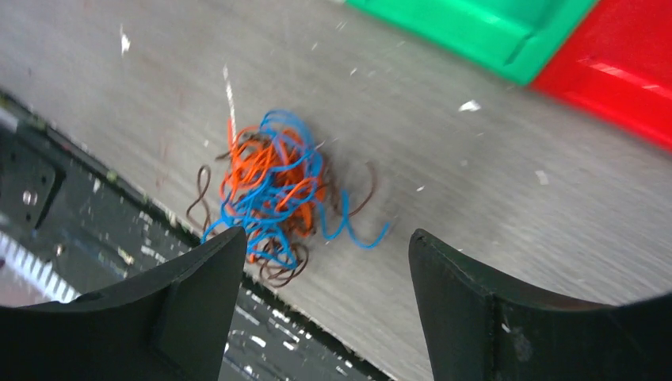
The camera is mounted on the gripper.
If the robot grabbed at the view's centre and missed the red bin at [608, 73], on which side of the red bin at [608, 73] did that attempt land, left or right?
Left
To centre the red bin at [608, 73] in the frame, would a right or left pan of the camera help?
Right
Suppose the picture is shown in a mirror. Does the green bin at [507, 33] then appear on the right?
No
